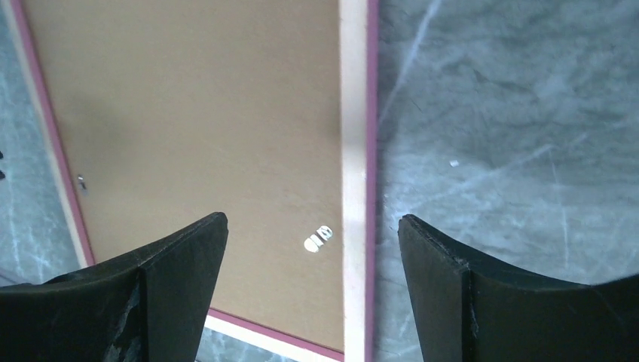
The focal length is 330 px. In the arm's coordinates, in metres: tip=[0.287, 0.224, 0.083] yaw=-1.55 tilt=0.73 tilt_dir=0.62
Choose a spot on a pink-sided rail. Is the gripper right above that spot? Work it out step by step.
Pink-sided rail: at (276, 335)
Going straight down, the gripper lands at: (365, 181)
Gap right in the image ≈ -0.079 m
Gap up in the image ≈ -0.155 m
Image right, in the arm's axes = (cos(yaw), sin(yaw)) = (cos(-1.55), sin(-1.55)) = (0.021, -1.000)
Image up, in the arm's axes = (-sin(yaw), cos(yaw)) = (1.000, 0.021)
Move = gap right * image right + gap up * image up = -0.079 * (0.021, -1.000) + (-0.155) * (1.000, 0.021) = (-0.157, 0.076) m
New position = tip + move = (0.287, 0.224) + (-0.157, 0.076) = (0.130, 0.300) m
Distance to move = sqrt((-0.157)^2 + 0.076^2) = 0.174 m
Lined up (within 0.02 m)? 0.174 >= 0.02, so no
